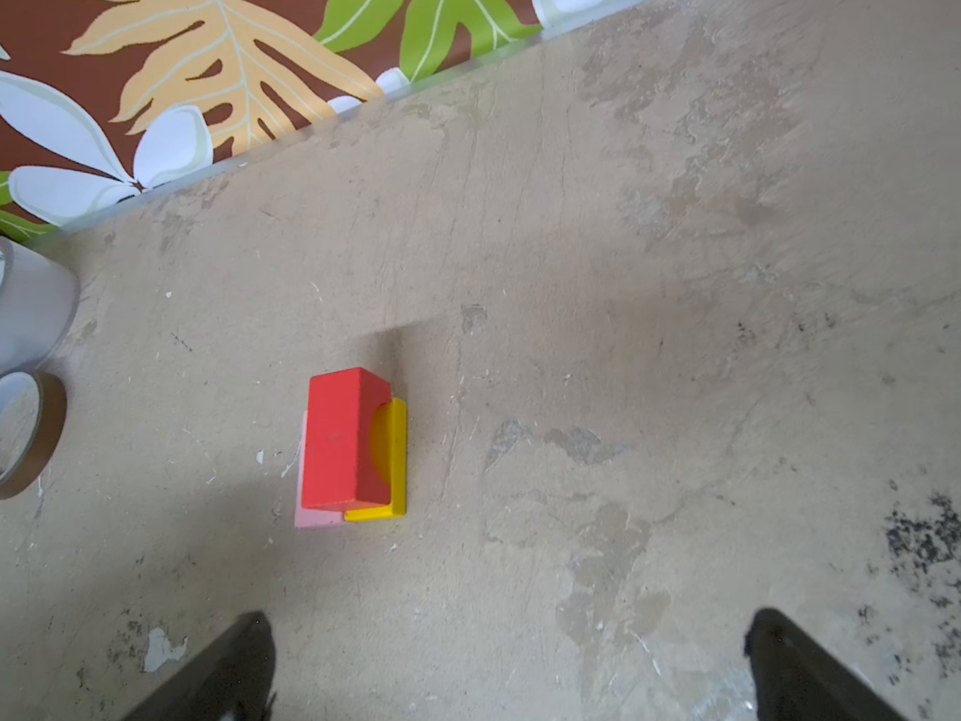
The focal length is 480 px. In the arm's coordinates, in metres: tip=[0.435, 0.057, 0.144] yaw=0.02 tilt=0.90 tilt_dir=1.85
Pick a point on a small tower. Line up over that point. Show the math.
Small tower: at (348, 445)
Where the gripper would land: (597, 603)
Gap right in the image ≈ -0.103 m
Gap up in the image ≈ 0.064 m
Image right, in the arm's axes = (cos(yaw), sin(yaw)) = (cos(0.02), sin(0.02)) = (1.000, 0.020)
Image up, in the arm's axes = (-sin(yaw), cos(yaw)) = (-0.020, 1.000)
Move = gap right × image right + gap up × image up = -0.103 × (1.000, 0.020) + 0.064 × (-0.020, 1.000) = (-0.104, 0.062) m
Goal = tip + move = (0.435, 0.057) + (-0.104, 0.062) = (0.331, 0.119) m
Length of the move = √((-0.104)² + 0.062²) = 0.121 m
Already lined up (within 0.02 m)? 0.121 ≥ 0.02, so no
